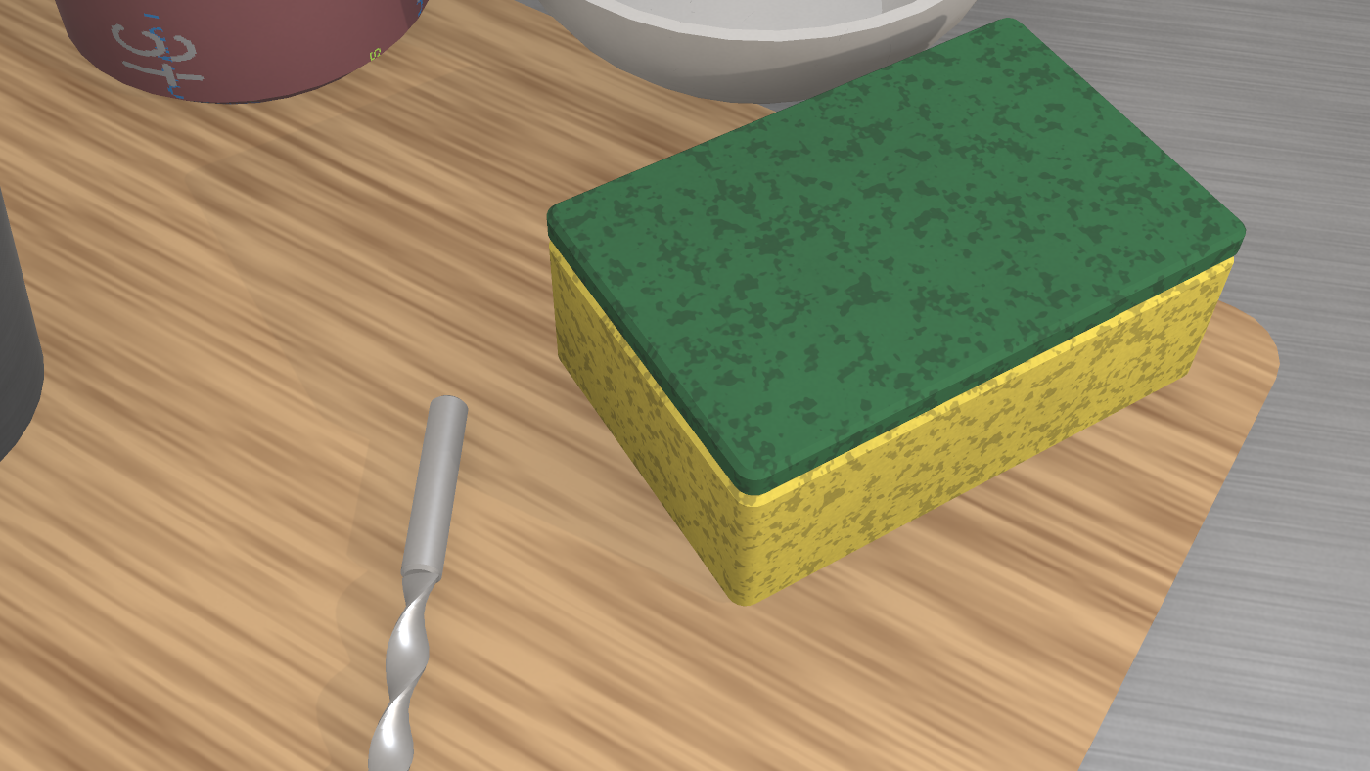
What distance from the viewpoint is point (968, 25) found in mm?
357

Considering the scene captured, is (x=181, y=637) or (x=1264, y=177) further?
(x=1264, y=177)

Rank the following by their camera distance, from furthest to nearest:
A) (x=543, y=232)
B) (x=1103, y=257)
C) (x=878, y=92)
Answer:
(x=543, y=232), (x=878, y=92), (x=1103, y=257)

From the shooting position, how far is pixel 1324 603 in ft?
0.88

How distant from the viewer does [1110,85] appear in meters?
0.35

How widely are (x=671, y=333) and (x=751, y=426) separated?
0.84 inches

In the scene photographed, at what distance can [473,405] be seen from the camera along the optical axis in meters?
0.29

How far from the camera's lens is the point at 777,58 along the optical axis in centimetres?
29.9

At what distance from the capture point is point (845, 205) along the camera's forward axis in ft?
0.88

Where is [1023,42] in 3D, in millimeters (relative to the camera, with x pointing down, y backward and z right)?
(-62, -293, 61)

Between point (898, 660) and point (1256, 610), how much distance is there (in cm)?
6.1

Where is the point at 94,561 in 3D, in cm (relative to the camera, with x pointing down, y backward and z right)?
(2.9, -27.0, -9.9)

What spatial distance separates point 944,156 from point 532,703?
4.49 inches

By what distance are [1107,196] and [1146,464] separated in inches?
1.92

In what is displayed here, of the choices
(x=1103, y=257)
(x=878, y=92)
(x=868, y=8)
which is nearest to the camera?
(x=1103, y=257)

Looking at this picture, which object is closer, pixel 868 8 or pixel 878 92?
pixel 878 92

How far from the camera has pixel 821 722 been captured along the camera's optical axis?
0.25 metres

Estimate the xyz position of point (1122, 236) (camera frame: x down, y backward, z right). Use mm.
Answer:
(-24, -264, 71)

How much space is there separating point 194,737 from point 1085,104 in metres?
0.18

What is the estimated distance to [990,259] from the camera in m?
0.26

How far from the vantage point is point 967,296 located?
25.6 centimetres

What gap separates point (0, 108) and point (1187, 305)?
24.0cm

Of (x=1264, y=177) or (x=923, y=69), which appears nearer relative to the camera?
(x=923, y=69)
